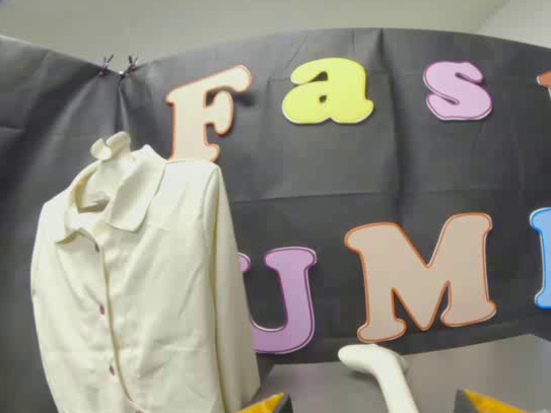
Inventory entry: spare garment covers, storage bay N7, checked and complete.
Operator: Compare the depth of the spot at (285, 114) and the spot at (170, 304). Which is farther?
Robot: the spot at (285, 114)
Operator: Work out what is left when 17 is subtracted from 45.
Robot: Subtracting 17 from 45 leaves 28.
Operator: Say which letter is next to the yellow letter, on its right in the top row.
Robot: A pink letter s
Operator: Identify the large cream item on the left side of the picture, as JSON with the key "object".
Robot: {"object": "shirt"}
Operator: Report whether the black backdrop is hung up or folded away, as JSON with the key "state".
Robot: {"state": "hung up"}
Operator: Estimate how far from the lens the point at pixel (525, 379) is.
Robot: 27.8 centimetres
Operator: The cream shirt at pixel (139, 297) vs the spot at (117, 155), which is nearer the lens?
Robot: the cream shirt at pixel (139, 297)
Operator: Guess how far the spot at (379, 126) is from the lens.
Robot: 73.5 centimetres
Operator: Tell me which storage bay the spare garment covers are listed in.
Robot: The spare garment covers are listed in storage bay N7.
